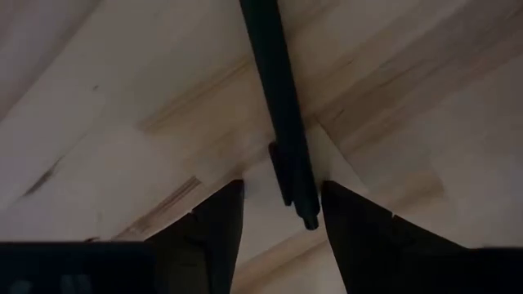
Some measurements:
Tell the distance of the fingers tips to the black pen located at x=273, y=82.
A: 5 centimetres
B: 10 centimetres
C: 15 centimetres
D: 7 centimetres
Answer: A
